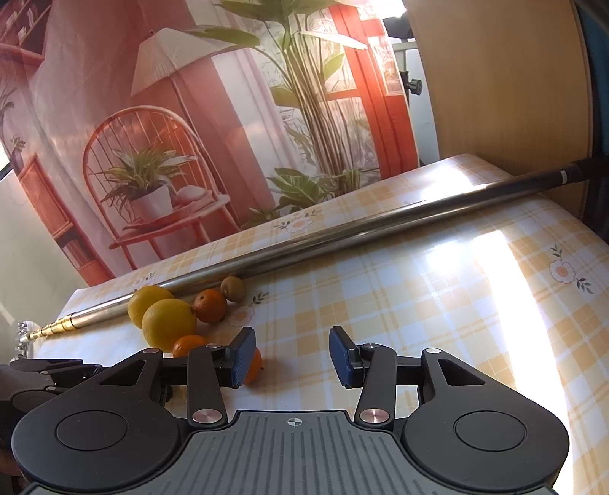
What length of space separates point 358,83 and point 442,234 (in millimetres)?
448

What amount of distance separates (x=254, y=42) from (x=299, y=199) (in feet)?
1.357

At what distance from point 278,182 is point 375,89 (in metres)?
0.334

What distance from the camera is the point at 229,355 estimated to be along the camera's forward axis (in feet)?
0.327

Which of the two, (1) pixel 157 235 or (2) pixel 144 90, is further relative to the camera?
(1) pixel 157 235

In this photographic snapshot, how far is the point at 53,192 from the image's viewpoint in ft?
2.233

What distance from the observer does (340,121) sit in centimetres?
58.3

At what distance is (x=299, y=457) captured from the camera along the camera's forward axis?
0.150 feet

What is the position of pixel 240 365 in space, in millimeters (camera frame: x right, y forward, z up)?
(-19, 103, -38)

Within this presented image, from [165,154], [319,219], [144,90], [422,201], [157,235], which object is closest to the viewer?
[422,201]

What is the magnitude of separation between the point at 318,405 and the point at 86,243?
978 mm

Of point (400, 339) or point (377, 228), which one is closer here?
point (400, 339)

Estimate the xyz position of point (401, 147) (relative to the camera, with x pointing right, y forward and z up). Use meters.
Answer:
(0.263, 0.602, 0.282)

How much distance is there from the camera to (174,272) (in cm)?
42.8

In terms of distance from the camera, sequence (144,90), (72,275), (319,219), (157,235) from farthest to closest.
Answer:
(72,275) > (157,235) > (144,90) > (319,219)

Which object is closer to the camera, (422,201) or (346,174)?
(422,201)

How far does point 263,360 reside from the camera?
23.9cm

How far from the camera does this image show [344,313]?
0.811ft

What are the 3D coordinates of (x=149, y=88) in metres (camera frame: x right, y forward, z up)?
(-0.341, 0.526, 0.428)

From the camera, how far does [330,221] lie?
0.375 meters

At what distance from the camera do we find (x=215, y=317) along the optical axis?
29.0 centimetres

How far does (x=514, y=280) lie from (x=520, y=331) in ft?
0.179

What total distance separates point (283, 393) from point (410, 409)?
98mm
